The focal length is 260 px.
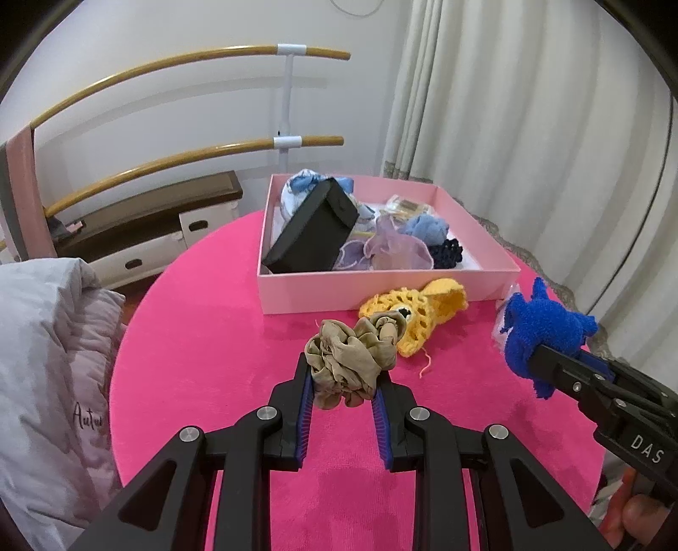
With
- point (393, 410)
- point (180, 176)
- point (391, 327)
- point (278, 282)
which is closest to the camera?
point (393, 410)

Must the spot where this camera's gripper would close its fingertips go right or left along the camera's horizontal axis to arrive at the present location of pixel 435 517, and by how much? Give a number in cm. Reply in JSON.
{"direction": "right", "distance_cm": 2.1}

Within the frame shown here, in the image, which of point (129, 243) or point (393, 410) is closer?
point (393, 410)

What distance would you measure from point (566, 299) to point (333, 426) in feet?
3.70

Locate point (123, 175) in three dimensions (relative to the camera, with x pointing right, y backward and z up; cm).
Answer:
(-92.8, -78.8, 51.5)

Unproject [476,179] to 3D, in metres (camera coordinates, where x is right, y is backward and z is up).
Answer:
(0.648, -1.086, 0.552)

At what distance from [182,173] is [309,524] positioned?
5.219 feet

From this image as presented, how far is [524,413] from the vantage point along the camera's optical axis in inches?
8.48

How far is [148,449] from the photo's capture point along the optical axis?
15.7cm

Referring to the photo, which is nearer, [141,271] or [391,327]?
[391,327]

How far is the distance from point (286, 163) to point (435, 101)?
0.86m

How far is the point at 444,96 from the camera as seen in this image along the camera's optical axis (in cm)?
104.8

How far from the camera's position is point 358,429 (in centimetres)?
20.2

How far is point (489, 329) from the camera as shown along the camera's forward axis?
294 millimetres

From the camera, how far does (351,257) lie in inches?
11.55

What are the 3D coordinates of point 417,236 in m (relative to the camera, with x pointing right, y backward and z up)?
(0.100, -0.336, 0.077)

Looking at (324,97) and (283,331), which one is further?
(324,97)

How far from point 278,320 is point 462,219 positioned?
0.32 m

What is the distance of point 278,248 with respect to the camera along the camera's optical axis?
26.6 cm

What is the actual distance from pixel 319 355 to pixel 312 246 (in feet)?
0.59

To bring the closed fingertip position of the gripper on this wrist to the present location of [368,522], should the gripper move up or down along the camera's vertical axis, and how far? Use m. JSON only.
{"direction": "down", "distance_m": 0.131}

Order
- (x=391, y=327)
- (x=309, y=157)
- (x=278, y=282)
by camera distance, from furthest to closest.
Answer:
1. (x=309, y=157)
2. (x=278, y=282)
3. (x=391, y=327)

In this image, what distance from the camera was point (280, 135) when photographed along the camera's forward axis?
45.25 inches

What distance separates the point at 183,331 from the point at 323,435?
175 millimetres

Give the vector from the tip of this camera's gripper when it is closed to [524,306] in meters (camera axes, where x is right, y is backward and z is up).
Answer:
(0.119, -0.014, 0.028)

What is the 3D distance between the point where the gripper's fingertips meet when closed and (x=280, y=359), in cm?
12.4

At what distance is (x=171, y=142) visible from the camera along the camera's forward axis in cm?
104.9
